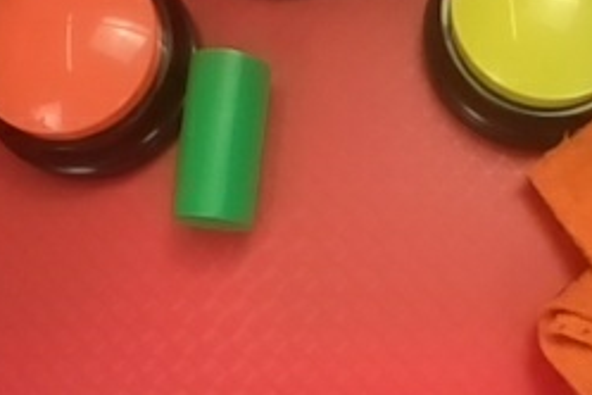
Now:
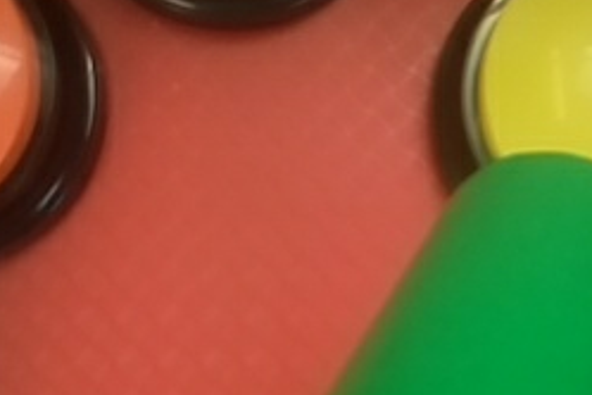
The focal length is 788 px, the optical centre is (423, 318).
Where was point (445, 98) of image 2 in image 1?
[432, 29]
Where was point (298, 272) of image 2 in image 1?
[333, 156]
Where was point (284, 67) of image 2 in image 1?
[323, 18]
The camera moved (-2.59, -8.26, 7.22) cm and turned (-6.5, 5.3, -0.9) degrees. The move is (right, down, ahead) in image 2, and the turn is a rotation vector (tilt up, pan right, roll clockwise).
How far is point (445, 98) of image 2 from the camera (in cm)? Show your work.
In image 1: (432, 29)
Lens distortion: small
Without the rotation = (432, 29) rotated by (6.5, -5.3, 0.9) degrees = (363, -79)
Shift in y = -79 − 98 = -177 px
Pixels from centre = -79 − 318 = -397 px
Depth = (focal length × move down − pixels from centre × move ahead) ÷ shift = (788 × (-8.26) − (-397) × 7.22) ÷ (-177) = (-6508.88 − (-2866.34)) ÷ (-177) = -3642.54 ÷ (-177) = 20.6 cm
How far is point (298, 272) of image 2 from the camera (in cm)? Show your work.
In image 1: (333, 156)
Lens distortion: small
Without the rotation = (333, 156) rotated by (6.5, -5.3, 0.9) degrees = (258, 55)
Shift in y = 55 − 272 = -217 px
Pixels from centre = 55 − 318 = -263 px
Depth = (focal length × move down − pixels from centre × move ahead) ÷ shift = (788 × (-8.26) − (-263) × 7.22) ÷ (-217) = (-6508.88 − (-1898.86)) ÷ (-217) = -4610.02 ÷ (-217) = 21.2 cm
